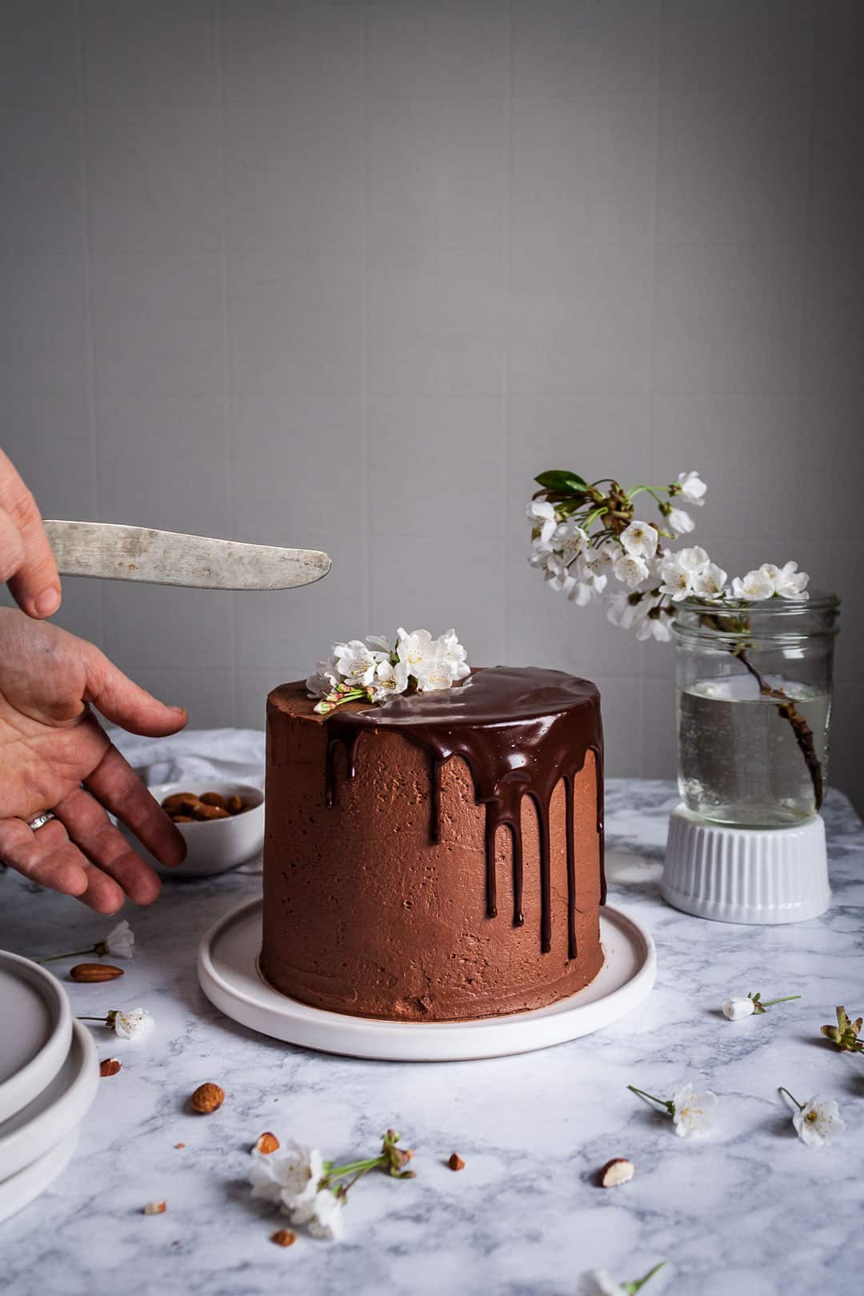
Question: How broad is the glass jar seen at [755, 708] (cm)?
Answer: Something like 7.8 cm.

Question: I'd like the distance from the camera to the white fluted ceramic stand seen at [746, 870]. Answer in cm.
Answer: 88.0 cm from the camera.

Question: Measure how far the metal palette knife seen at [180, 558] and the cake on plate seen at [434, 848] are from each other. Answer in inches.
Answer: Roughly 7.3 in in a straight line.

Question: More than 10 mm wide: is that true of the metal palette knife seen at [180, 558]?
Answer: yes

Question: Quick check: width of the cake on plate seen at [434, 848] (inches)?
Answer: My estimate is 7.1 in.

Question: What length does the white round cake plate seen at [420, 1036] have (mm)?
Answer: Estimated 190 mm.

